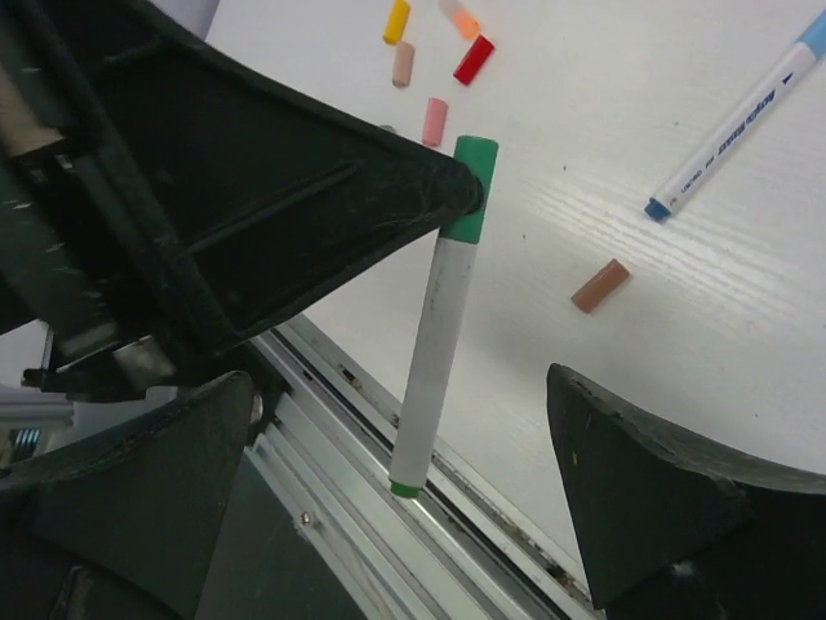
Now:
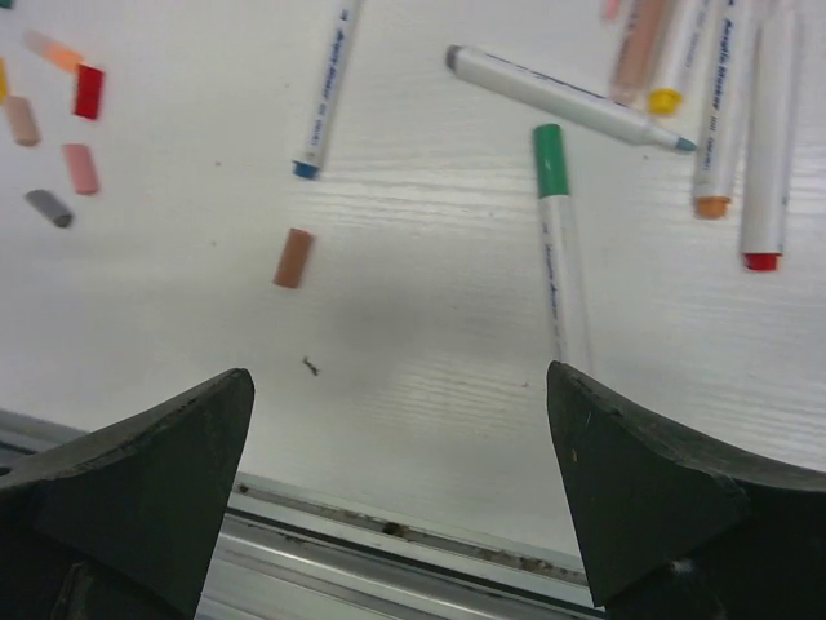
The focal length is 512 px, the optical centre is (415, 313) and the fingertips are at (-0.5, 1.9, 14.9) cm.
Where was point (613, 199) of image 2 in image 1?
out of view
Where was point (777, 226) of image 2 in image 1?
out of view
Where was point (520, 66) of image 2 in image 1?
out of view
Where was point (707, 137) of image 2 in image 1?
out of view
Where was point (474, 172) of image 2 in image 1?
out of view
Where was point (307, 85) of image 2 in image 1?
[704, 132]
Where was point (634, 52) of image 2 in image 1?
out of view
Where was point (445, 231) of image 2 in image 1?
[785, 335]
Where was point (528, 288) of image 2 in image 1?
out of view
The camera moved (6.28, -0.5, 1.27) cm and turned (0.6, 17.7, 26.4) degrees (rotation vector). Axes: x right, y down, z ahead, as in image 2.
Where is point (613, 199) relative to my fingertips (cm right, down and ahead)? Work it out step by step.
In image 1: out of view, so can't triangulate
Depth by eye ≈ 21.5 cm
Right of the camera = (x - centre x) · depth / focal length = (613 - 415) · 21.5 / 512 = 8.3 cm
Down from the camera = (y - centre y) · depth / focal length = (199 - 313) · 21.5 / 512 = -4.8 cm
From the fingertips = (right, down, depth) - fingertips = (8.3, -4.8, 21.5) - (-0.5, 1.9, 14.9) = (8.8, -6.7, 6.6) cm
Between the fingers? no
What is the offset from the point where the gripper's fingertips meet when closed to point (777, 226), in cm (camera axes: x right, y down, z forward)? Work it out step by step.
In image 1: out of view, so can't triangulate
Depth by eye ≈ 18.9 cm
Right of the camera ≈ 13.6 cm
Down from the camera ≈ -3.3 cm
From the fingertips = (right, down, depth) - fingertips = (13.6, -3.3, 18.9) - (-0.5, 1.9, 14.9) = (14.1, -5.2, 4.0) cm
Between the fingers? no
